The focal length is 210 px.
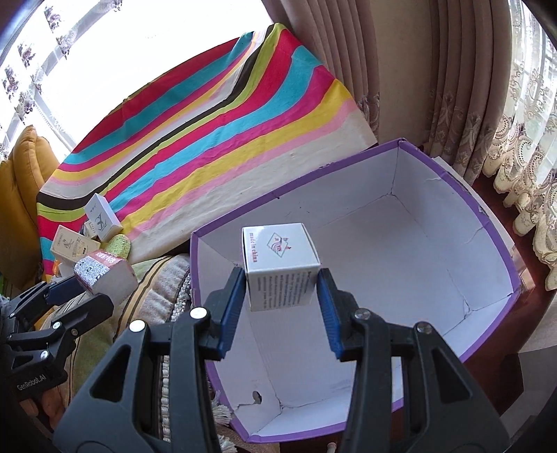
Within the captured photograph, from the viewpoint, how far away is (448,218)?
211mm

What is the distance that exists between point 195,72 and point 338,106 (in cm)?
53.9

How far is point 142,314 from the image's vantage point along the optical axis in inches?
5.87

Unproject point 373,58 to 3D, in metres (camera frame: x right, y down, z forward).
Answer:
(0.278, -0.480, 0.474)

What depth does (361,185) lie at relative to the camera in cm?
28.4

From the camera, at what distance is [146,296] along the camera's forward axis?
0.17m

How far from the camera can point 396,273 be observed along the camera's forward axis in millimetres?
253

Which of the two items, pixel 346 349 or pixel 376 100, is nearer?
pixel 346 349

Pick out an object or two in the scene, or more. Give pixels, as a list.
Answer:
- open bin [487, 229]

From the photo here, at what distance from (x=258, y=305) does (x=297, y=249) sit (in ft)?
0.14

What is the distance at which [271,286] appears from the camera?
0.372 feet

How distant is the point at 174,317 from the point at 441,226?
0.33 meters

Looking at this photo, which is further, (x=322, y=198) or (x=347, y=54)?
(x=347, y=54)

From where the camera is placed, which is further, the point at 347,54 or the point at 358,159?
the point at 347,54

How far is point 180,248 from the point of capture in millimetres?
257

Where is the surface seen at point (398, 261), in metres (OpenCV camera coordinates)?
(0.161, 0.062, 0.261)

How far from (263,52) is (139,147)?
0.44 m

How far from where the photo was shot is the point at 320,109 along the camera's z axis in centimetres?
31.4
